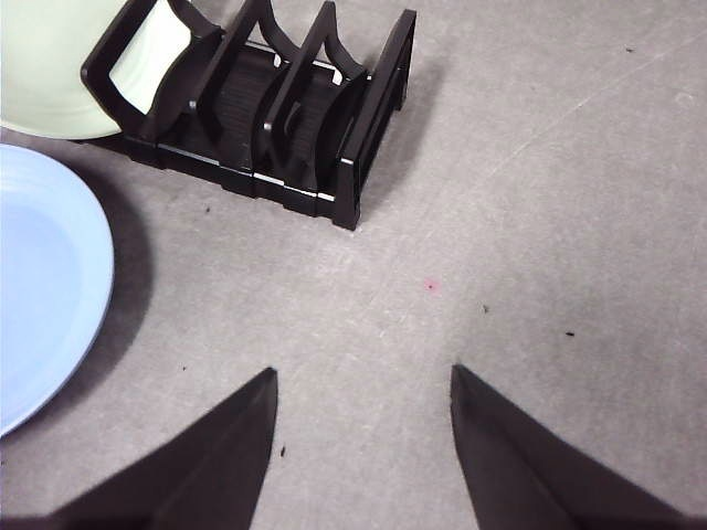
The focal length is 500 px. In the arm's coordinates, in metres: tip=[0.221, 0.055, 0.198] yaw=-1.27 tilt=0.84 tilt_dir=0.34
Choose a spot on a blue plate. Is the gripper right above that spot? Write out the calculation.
Blue plate: at (55, 232)
Where the gripper would land: (372, 458)
Offset right in the picture ~ -0.207 m
Offset up in the picture ~ 0.134 m
Picture right, in the arm's axes = (cos(yaw), sin(yaw)) = (cos(-1.27), sin(-1.27)) = (0.296, -0.955)
Picture up, in the arm's axes = (-sin(yaw), cos(yaw)) = (0.955, 0.296)
Move = offset right * picture right + offset up * picture up = -0.207 * (0.296, -0.955) + 0.134 * (0.955, 0.296) = (0.067, 0.237) m
Target = tip + move = (0.221, 0.055) + (0.067, 0.237) = (0.288, 0.292) m
Distance to move = sqrt(0.067**2 + 0.237**2) = 0.246 m
Lined up (within 0.02 m)? 0.246 >= 0.02, so no
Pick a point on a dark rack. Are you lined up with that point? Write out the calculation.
Dark rack: at (271, 122)
Where the gripper would land: (372, 458)
Offset right in the picture ~ -0.055 m
Offset up in the picture ~ 0.161 m
Picture right, in the arm's axes = (cos(yaw), sin(yaw)) = (cos(-1.27), sin(-1.27)) = (0.296, -0.955)
Picture up, in the arm's axes = (-sin(yaw), cos(yaw)) = (0.955, 0.296)
Move = offset right * picture right + offset up * picture up = -0.055 * (0.296, -0.955) + 0.161 * (0.955, 0.296) = (0.137, 0.100) m
Target = tip + move = (0.221, 0.055) + (0.137, 0.100) = (0.358, 0.155) m
Distance to move = sqrt(0.137**2 + 0.100**2) = 0.170 m
Lined up (within 0.02 m)? 0.170 >= 0.02, so no
